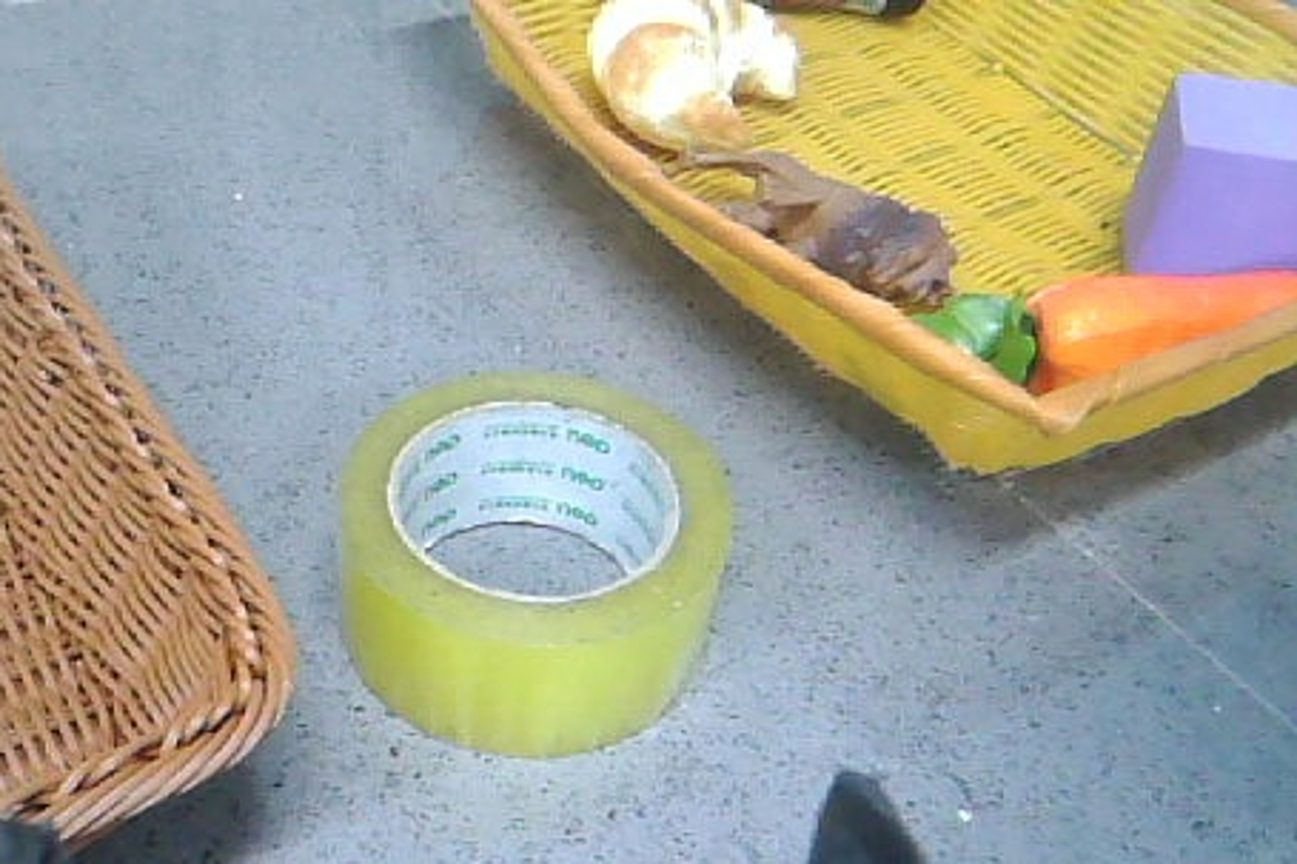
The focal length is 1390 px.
**Tell me if the tape located at <488, 668> would slide into a 20 centimeters opening without touching the sides. Format: JSON**
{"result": true}

**Could you estimate how far the purple block located at <1255, 169> is from the camera (cm)? Format: JSON**
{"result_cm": 48.0}

**Is it the orange carrot located at <1096, 320> or the tape located at <488, 668> that's closer to the camera? Format: JSON**
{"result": "tape"}

